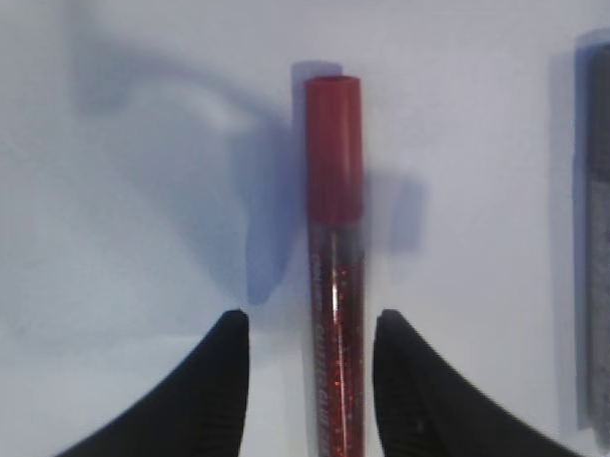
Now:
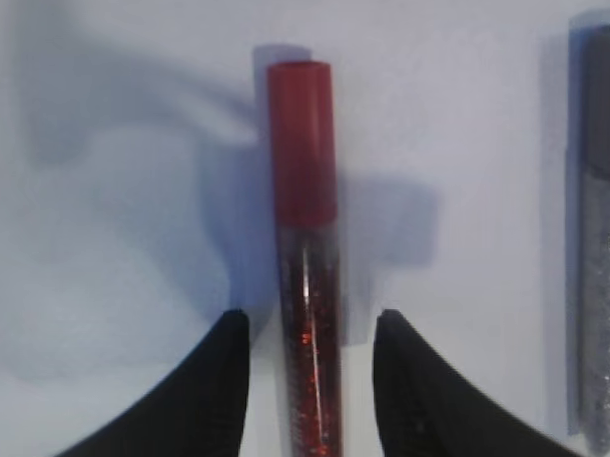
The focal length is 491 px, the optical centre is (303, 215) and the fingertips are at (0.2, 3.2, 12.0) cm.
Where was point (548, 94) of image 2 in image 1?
[556, 106]
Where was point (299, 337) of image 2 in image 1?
[327, 323]
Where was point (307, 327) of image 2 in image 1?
[334, 314]
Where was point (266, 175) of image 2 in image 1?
[300, 175]
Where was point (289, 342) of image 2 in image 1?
[318, 328]
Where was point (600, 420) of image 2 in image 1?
[607, 412]
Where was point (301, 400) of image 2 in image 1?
[328, 382]
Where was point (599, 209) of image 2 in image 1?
[604, 210]
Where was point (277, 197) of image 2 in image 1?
[310, 195]
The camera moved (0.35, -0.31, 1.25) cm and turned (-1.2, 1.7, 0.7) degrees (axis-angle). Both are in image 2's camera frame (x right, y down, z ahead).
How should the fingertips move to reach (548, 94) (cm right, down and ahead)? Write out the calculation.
In image 1: (556, 106)
Lens distortion: small, but there's too little parallax to triangulate reliably
Depth by eye ~ 11.0 cm
Right of the camera = (x - centre x) * depth / focal length = (548 - 303) * 11.0 / 491 = 5.5 cm
Down from the camera = (y - centre y) * depth / focal length = (94 - 215) * 11.0 / 491 = -2.7 cm
From the fingertips = (right, down, depth) - fingertips = (5.5, -2.7, 11.0) - (0.2, 3.2, 12.0) = (5.3, -5.9, -1.0) cm
Between the fingers? no
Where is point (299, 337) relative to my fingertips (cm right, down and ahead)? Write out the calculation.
In image 1: (327, 323)
Lens distortion: small
With the camera's turn undone = (327, 323) rotated by (1.2, -1.7, -0.7) degrees = (314, 312)
Parallax in y = 312 - 337 = -25 px
Pixels from centre = 312 - 215 = 97 px
Depth = (focal length * move down - pixels from centre * move ahead) / parallax = (491 * (-0.31) - 97 * 1.25) / (-25) = (-152.21 - 121.25) / (-25) = -273.46 / (-25) = 10.9 cm
Right of the camera = (x - centre x) * depth / focal length = (299 - 303) * 10.9 / 491 = -0.1 cm
Down from the camera = (y - centre y) * depth / focal length = (337 - 215) * 10.9 / 491 = 2.7 cm
From the fingertips = (right, down, depth) - fingertips = (-0.1, 2.7, 10.9) - (0.2, 3.2, 12.0) = (-0.3, -0.5, -1.1) cm
Between the fingers? yes
